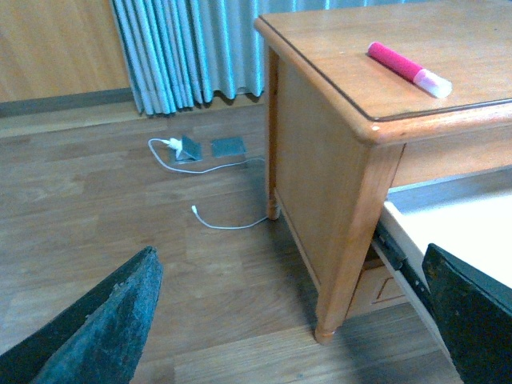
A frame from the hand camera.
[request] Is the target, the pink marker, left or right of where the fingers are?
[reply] Right
